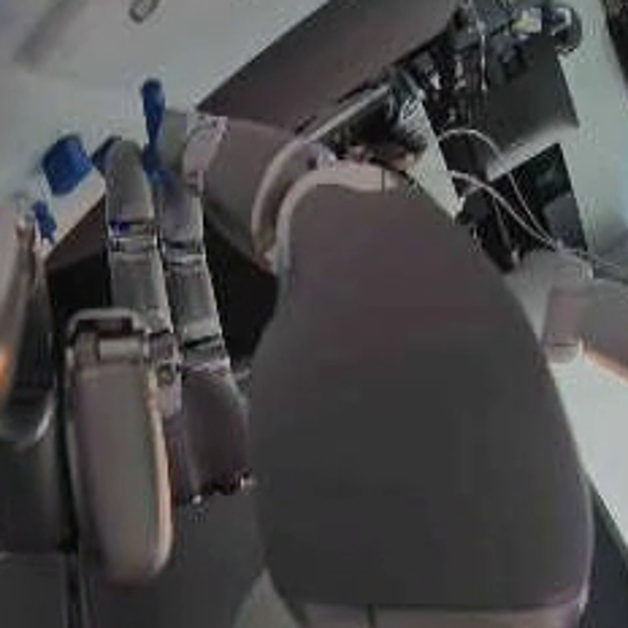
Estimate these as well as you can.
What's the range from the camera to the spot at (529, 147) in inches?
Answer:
The spot at (529, 147) sits about 49.3 inches away.
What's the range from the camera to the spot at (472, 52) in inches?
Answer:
The spot at (472, 52) sits about 47.2 inches away.
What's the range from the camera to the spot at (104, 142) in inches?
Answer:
The spot at (104, 142) sits about 7.0 inches away.
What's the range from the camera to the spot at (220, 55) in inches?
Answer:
The spot at (220, 55) sits about 7.5 inches away.
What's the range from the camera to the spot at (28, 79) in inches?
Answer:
The spot at (28, 79) sits about 3.8 inches away.
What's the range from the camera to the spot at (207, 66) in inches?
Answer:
The spot at (207, 66) sits about 7.6 inches away.
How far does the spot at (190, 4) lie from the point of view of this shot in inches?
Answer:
Somewhere near 4.9 inches.
